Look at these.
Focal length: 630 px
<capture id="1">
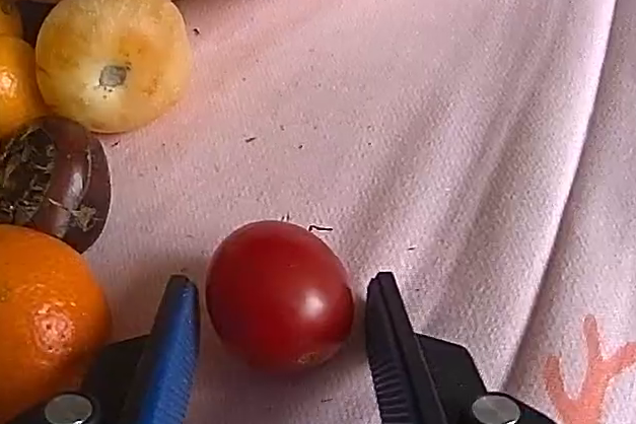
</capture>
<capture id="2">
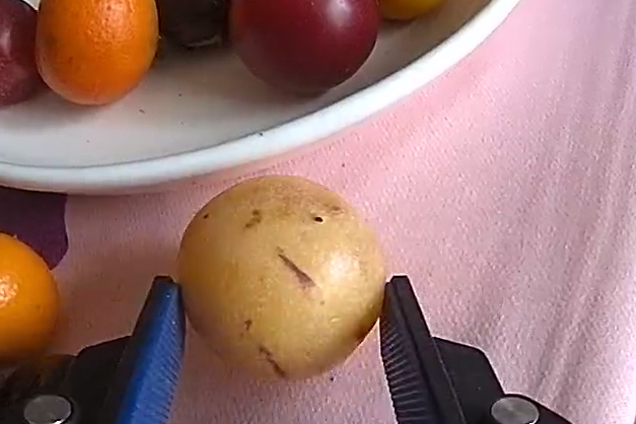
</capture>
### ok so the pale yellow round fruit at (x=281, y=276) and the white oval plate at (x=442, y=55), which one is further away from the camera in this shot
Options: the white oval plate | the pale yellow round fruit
the white oval plate

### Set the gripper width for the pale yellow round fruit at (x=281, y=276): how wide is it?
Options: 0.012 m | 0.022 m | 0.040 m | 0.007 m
0.040 m

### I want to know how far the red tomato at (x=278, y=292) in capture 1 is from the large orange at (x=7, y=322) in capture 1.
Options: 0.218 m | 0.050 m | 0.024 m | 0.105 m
0.050 m

